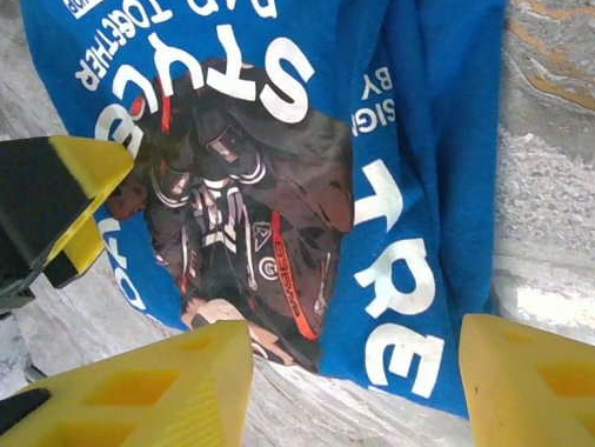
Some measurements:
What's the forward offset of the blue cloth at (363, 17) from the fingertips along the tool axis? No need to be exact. The blue cloth at (363, 17) is 79 mm ahead.
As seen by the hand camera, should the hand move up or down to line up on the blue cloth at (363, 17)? Needs to go up.
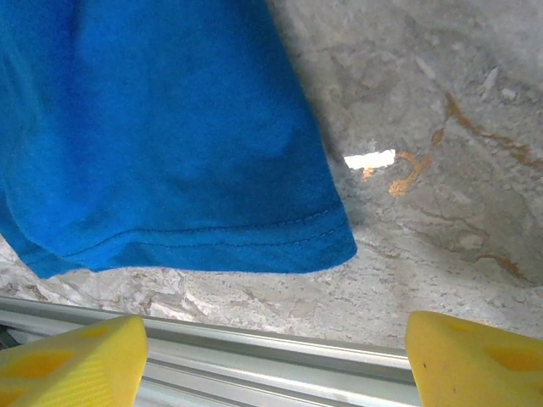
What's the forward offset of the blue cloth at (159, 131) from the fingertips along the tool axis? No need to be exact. The blue cloth is 36 mm ahead.
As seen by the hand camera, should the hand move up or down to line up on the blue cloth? Needs to go up.
